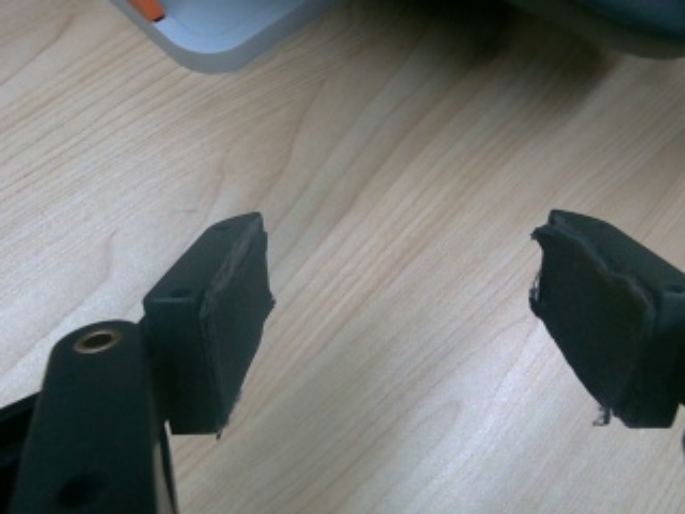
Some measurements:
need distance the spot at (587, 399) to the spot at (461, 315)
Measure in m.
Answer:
0.056
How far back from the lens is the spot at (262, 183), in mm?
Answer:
189
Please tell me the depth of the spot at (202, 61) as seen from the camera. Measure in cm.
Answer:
19.9
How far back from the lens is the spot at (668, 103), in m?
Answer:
0.219
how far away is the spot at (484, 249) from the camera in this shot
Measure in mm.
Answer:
185
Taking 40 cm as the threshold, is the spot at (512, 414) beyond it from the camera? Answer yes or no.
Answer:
No
